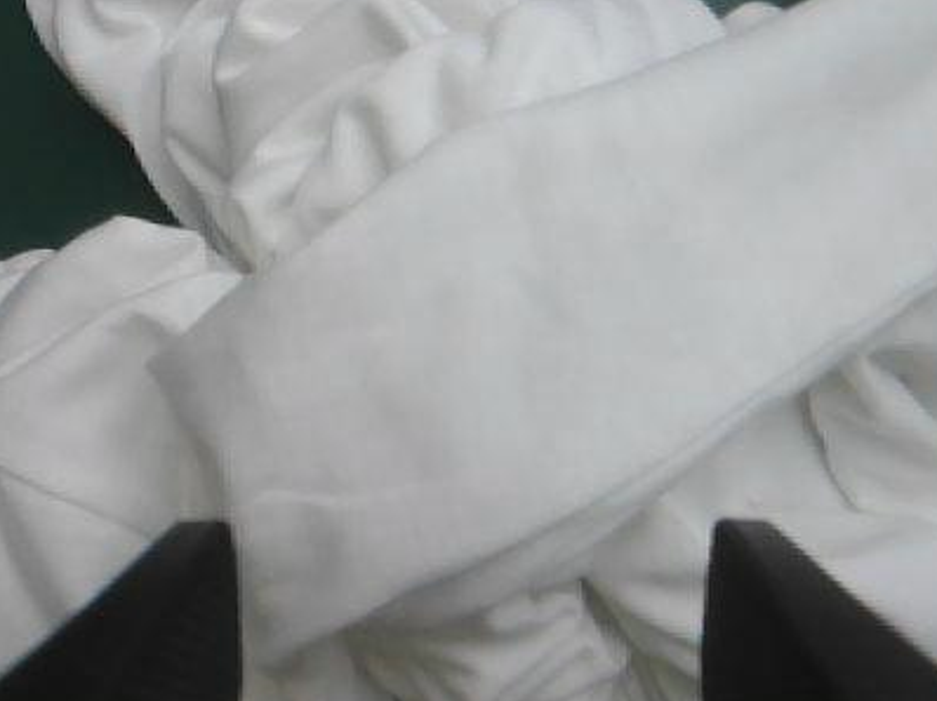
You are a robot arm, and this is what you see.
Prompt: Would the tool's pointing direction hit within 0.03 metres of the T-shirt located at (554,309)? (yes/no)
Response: Yes

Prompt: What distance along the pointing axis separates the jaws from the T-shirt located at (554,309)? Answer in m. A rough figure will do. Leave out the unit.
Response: 0.07

